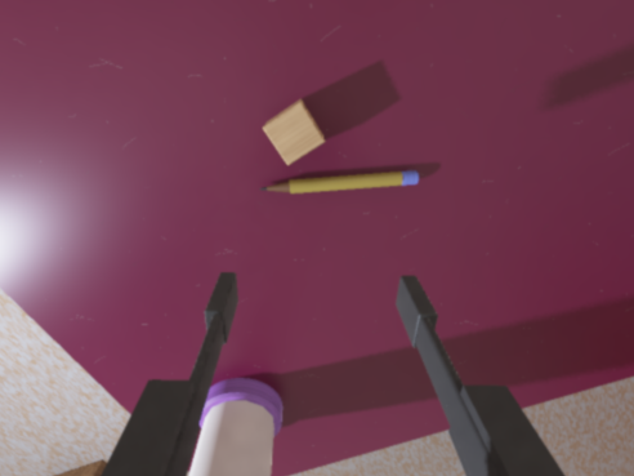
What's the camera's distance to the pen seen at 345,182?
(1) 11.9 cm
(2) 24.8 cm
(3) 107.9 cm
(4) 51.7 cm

(2)

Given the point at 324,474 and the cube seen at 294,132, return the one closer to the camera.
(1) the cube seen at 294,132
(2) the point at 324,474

(1)

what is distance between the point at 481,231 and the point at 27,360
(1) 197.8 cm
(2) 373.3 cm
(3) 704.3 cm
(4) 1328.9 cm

(1)

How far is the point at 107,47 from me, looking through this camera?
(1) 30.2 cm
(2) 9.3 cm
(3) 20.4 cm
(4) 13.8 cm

(3)

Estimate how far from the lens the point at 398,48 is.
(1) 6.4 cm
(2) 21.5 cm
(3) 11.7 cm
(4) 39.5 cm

(2)

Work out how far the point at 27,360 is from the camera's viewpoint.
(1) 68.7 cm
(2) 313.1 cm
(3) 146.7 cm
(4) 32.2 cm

(3)

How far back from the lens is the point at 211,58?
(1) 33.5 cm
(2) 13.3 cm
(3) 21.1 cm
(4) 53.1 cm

(3)

